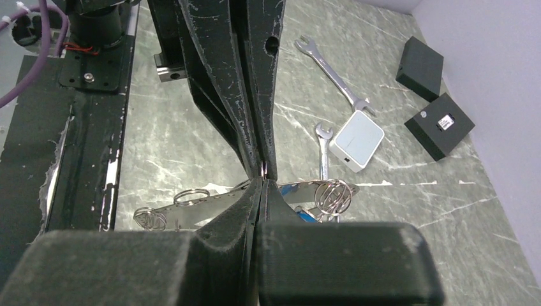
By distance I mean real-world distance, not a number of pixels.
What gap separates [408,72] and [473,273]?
41.5 cm

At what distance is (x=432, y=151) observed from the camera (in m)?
0.55

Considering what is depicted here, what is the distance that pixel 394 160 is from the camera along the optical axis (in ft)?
1.71

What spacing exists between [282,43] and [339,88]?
145 millimetres

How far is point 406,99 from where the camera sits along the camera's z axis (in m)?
0.61

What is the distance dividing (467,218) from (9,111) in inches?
28.93

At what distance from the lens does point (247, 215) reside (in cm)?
9.3

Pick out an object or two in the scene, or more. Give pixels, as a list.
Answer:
- band [210,207]
- blue key [305,215]

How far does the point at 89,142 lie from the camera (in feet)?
1.16

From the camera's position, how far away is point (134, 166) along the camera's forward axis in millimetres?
360

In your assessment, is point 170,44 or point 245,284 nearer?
point 245,284

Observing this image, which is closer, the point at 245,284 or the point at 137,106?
the point at 245,284

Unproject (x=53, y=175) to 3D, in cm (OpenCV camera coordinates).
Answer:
(-26.0, 2.8, 32.1)

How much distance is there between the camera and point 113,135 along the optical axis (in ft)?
1.21

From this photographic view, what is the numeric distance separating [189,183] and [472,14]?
742 mm

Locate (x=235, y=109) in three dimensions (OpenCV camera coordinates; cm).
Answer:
(-2.1, -2.2, 14.4)

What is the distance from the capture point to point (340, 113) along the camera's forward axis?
1.726 ft

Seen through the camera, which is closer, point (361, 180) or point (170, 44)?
point (170, 44)
